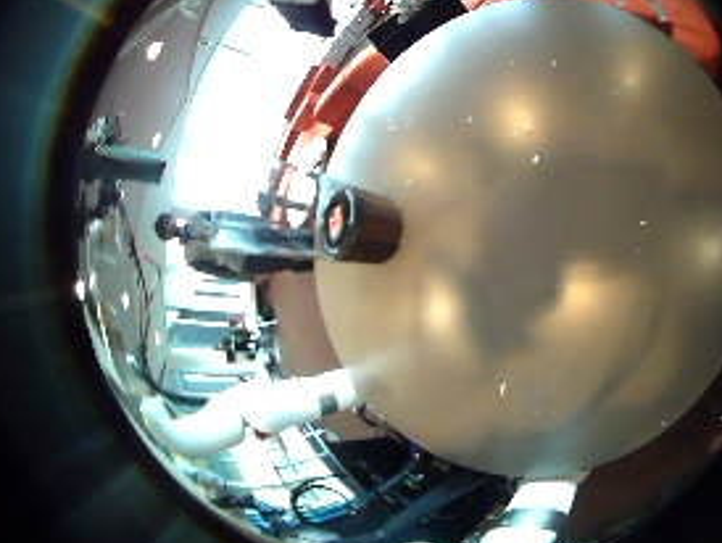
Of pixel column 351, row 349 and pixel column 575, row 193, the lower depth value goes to pixel column 575, row 193.
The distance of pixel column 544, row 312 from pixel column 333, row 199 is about 309 mm.
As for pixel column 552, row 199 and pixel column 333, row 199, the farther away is pixel column 333, row 199.
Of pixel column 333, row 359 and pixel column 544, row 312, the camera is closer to pixel column 544, row 312.
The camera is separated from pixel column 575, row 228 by 108 mm.
